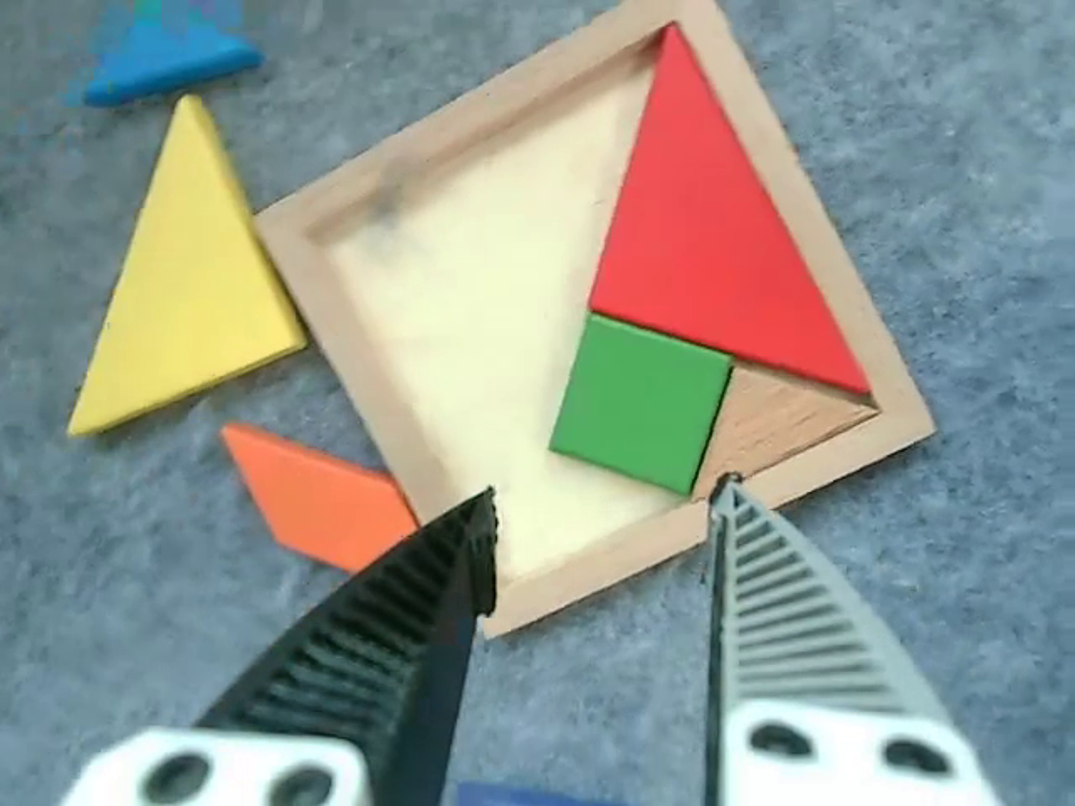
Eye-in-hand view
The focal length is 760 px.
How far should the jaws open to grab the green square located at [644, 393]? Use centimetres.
3.6 centimetres
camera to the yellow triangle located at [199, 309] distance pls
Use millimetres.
192 millimetres
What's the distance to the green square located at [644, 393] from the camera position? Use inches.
7.1 inches
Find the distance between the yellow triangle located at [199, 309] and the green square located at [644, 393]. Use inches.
4.5 inches
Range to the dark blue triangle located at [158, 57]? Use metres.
0.190 metres
